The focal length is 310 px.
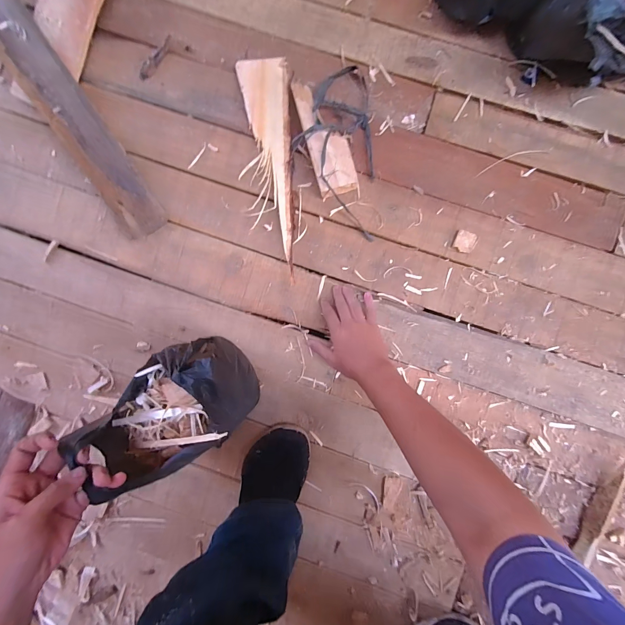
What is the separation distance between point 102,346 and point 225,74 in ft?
1.667

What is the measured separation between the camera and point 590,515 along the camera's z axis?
1.600 ft

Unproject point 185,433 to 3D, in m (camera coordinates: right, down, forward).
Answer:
(-0.152, 0.144, 0.368)

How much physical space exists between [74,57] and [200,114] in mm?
218

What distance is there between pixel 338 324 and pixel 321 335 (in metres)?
0.050

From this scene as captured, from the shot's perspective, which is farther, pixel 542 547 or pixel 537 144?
pixel 537 144

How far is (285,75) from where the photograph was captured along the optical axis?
0.506 m

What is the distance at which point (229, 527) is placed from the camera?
0.455 meters

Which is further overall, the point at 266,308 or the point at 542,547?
the point at 266,308

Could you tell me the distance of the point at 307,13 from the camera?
1.673 ft

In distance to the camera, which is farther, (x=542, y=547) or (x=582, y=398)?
(x=582, y=398)

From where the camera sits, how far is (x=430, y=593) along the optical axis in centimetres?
52.1

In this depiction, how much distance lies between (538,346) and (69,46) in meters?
0.906

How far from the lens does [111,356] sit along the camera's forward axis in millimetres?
535

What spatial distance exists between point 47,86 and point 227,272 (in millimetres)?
411

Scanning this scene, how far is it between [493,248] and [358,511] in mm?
494

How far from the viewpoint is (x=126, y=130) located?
1.685 feet

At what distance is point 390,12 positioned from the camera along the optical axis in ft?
1.640

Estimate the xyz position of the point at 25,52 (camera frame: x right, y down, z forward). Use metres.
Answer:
(-0.463, -0.419, 0.497)

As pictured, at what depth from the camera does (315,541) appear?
53.5 centimetres

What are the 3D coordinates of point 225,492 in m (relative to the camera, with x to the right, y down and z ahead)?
(-0.152, 0.314, 0.538)
